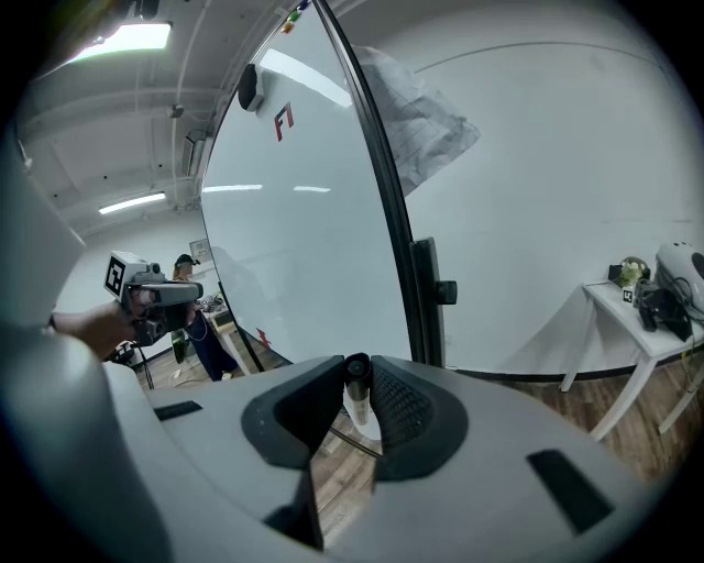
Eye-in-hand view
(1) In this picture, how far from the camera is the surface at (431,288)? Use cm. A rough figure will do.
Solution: 15 cm
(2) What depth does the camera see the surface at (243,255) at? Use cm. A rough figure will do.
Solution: 47 cm
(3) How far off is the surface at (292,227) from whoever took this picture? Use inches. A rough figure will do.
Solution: 11 in
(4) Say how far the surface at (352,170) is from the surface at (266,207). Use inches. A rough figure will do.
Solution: 9 in
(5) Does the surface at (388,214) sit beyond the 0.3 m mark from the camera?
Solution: no
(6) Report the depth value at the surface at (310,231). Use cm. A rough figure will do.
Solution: 25 cm
